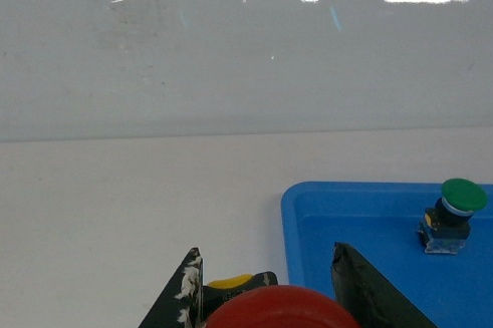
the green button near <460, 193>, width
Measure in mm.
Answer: It's about 39mm across.
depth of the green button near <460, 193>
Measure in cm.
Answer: The green button near <460, 193> sits about 35.5cm away.
